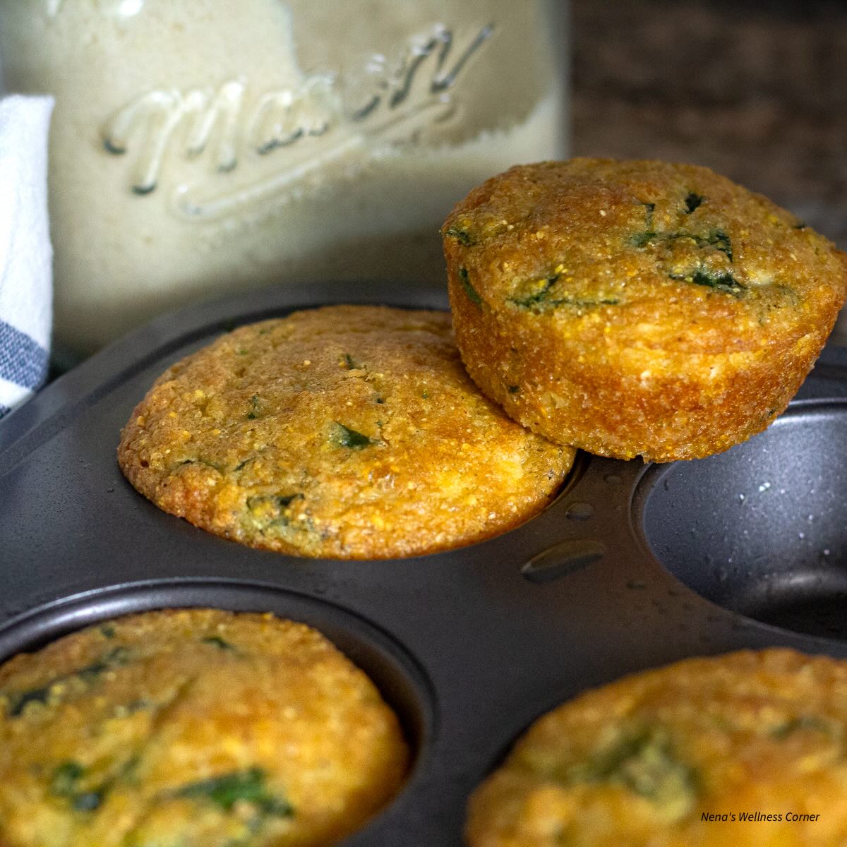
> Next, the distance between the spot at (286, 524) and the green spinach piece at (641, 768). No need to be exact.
Approximately 3 in.
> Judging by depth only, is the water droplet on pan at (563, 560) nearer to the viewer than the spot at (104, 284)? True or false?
True.
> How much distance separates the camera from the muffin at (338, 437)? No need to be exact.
Approximately 10 in.
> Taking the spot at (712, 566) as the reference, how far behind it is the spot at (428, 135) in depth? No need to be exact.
Approximately 2 in.
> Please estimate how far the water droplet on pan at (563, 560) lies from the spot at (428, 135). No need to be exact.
Approximately 5 in.
